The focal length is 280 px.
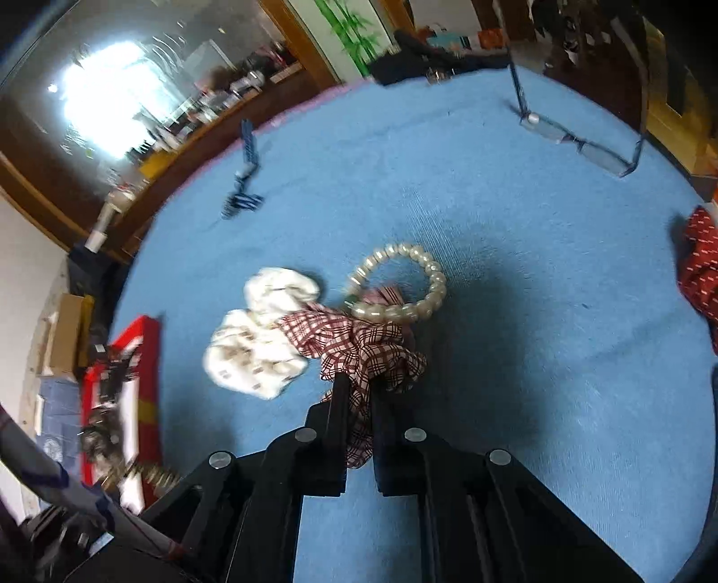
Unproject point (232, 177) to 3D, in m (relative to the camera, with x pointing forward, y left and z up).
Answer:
(0.419, 0.219, 0.237)

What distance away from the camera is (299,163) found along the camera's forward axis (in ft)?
1.07

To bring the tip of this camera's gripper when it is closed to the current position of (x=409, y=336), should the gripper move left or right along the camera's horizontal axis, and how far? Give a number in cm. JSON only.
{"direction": "right", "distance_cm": 2.6}

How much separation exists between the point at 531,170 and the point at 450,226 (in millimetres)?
96

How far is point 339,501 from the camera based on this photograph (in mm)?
130

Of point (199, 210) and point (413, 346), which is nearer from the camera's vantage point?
point (413, 346)

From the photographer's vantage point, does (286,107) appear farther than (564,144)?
Yes

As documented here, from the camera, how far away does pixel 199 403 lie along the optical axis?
0.21 m

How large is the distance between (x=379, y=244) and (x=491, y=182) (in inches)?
4.20

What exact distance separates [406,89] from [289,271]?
1.254 feet

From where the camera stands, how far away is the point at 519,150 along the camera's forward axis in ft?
0.61

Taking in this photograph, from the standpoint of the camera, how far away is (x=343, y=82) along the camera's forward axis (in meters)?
0.64

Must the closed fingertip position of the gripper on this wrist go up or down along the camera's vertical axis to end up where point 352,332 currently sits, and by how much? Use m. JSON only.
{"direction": "up", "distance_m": 0.026}

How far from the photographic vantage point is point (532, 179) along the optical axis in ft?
0.55

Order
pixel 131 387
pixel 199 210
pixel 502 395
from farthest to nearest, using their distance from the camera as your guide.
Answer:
pixel 199 210 → pixel 131 387 → pixel 502 395

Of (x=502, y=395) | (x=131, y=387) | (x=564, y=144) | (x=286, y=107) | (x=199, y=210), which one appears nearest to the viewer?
(x=502, y=395)

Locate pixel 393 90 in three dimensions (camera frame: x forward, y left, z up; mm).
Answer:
(347, -65, 364)

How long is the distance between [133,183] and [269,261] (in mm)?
873

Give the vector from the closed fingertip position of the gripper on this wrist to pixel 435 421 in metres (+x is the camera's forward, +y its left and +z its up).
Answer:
(0.003, -0.042, -0.022)

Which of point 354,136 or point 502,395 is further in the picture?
point 354,136

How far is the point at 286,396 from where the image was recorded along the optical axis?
0.578 feet

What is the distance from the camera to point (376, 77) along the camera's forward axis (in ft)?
1.21

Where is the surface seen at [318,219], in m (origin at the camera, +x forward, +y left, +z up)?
(0.247, 0.033, 0.084)

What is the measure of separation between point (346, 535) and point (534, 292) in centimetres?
17.8

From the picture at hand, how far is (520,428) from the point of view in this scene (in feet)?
0.36

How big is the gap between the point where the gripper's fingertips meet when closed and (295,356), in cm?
5.9

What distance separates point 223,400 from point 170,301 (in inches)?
8.00
